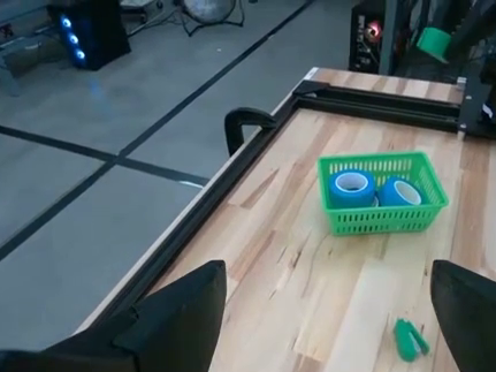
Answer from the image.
How deep is the green basket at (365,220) relative to the fingertips, in the gripper's pointing direction? Give it in inches. Around 13.4 inches forward.
Tell me the sideways offset of the green basket relative to the end effector. Give it in inches. Something like 2.9 inches right.
